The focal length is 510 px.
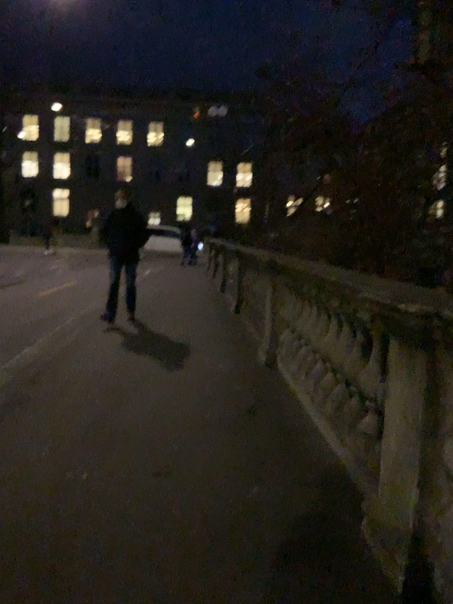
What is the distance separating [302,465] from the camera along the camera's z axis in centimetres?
289

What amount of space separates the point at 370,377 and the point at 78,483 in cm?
163

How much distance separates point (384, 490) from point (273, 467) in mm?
918

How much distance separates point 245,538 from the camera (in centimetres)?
220

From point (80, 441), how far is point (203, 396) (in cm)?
114

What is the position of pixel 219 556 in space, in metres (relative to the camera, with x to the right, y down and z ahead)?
(-0.03, 1.07, 2.07)

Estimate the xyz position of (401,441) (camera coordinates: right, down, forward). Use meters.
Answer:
(0.65, 0.54, 1.87)

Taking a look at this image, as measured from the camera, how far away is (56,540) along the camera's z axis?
2.18 meters

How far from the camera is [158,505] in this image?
2467 millimetres

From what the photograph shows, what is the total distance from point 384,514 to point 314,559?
1.12 feet

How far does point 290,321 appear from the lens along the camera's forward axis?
168 inches

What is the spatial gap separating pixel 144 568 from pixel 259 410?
6.04 ft

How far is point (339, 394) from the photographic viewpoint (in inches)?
120

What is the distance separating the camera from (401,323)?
1.79 meters

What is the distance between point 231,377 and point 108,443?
64.0 inches

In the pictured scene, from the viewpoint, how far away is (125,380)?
4.53 meters

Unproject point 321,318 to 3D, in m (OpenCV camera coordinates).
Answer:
(0.67, 0.16, 3.54)

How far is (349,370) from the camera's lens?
9.66 feet
